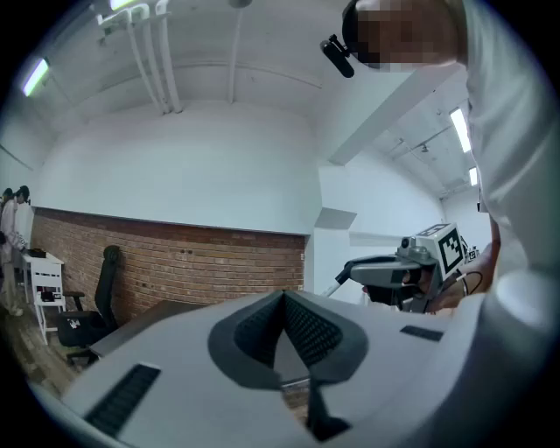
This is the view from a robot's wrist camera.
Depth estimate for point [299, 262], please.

1.250 m, roughly.

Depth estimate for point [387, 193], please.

1.700 m, roughly.

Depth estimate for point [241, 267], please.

1.096 m, roughly.

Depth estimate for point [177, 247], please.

0.974 m, roughly.

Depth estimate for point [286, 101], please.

1.403 m, roughly.

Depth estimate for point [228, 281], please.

1.041 m, roughly.

